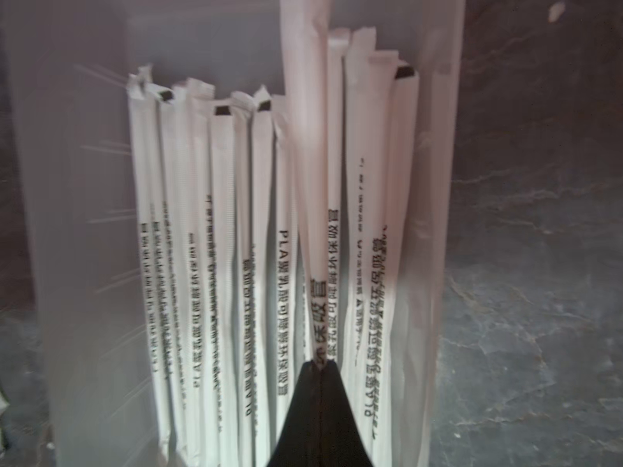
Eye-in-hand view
Measure the point at (x=223, y=94) to the point at (x=312, y=339), straight line.
[a] 0.07 metres
[b] 0.13 metres
[c] 0.23 metres
b
Measure the point at (x=453, y=423) to the point at (x=169, y=189), straight line.
[a] 0.20 metres
[b] 0.08 metres
[c] 0.32 metres
[d] 0.13 metres
a
Measure the point at (x=544, y=394) to the point at (x=317, y=397), straight line.
[a] 0.22 metres
[b] 0.13 metres
[c] 0.05 metres
[d] 0.08 metres
b
Which is the closer of the two, the point at (x=312, y=339) or the point at (x=223, y=94)?
[a] the point at (x=223, y=94)
[b] the point at (x=312, y=339)
b
Could you check which is nearer to the camera, the point at (x=453, y=423) or the point at (x=317, y=397)?
[a] the point at (x=453, y=423)
[b] the point at (x=317, y=397)
b
